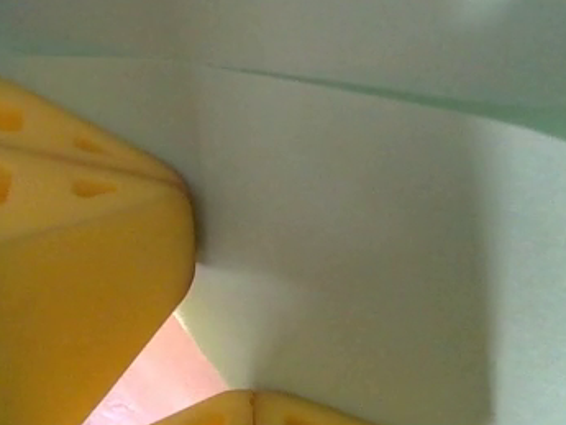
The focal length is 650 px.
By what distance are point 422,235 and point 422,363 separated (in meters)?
0.016

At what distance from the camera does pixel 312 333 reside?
0.269 feet

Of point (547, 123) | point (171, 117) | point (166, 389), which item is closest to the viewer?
point (547, 123)

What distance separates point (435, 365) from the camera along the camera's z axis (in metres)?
0.072

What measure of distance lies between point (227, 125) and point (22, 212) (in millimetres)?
26

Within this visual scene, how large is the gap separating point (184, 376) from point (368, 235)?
0.048 meters

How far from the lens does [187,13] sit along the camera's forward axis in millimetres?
73

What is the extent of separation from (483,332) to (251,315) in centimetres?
3.2

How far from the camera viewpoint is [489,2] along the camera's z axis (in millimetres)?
54

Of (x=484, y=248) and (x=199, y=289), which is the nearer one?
(x=484, y=248)

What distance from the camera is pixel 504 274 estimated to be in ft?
0.206

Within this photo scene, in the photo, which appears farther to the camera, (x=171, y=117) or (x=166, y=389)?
(x=166, y=389)

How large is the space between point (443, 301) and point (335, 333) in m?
0.016

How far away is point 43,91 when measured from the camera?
9.6 cm

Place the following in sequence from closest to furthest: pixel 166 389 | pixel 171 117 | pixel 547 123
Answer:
1. pixel 547 123
2. pixel 171 117
3. pixel 166 389

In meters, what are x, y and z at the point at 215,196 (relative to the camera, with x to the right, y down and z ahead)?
(-0.009, -0.002, 0.083)

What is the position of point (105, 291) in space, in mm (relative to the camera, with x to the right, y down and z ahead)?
(-20, 9, 71)

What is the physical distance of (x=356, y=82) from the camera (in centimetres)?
6.4

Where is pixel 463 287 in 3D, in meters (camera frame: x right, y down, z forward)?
(0.018, 0.008, 0.066)

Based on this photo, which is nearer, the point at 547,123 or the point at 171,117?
the point at 547,123

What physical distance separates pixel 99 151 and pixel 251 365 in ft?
0.119

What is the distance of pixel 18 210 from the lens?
0.208ft

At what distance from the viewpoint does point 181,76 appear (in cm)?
7.8
